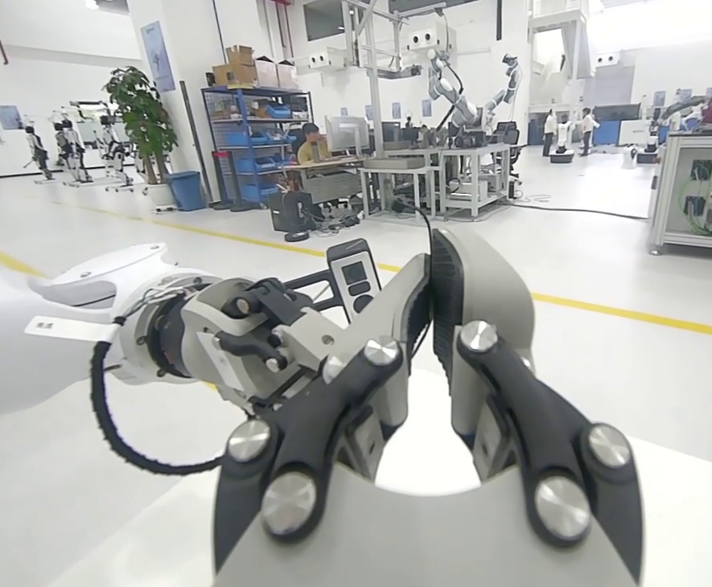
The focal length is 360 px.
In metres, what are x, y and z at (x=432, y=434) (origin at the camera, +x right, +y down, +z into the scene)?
(0.114, 0.196, 0.520)

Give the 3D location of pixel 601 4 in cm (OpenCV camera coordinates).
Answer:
(434.6, -517.0, 509.1)

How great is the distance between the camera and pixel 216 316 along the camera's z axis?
20.5 centimetres

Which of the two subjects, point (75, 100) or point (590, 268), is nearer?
point (590, 268)

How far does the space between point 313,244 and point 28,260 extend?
2.422m

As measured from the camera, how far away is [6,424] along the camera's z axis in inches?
72.51

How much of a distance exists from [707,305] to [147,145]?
236.27 inches

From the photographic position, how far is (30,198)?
6.636 metres

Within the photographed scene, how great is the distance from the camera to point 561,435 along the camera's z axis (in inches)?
2.52

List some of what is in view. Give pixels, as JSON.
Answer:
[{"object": "tie", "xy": [425, 219]}]

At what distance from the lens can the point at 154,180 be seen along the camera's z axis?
553.5 centimetres

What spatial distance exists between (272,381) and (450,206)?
4.080 meters

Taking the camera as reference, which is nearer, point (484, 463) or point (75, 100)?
point (484, 463)

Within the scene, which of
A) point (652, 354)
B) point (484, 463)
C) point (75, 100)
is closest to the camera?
point (484, 463)

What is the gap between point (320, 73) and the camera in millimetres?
6265

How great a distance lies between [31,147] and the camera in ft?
23.008

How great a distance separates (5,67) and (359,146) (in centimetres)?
620.1

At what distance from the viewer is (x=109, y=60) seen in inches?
275.82
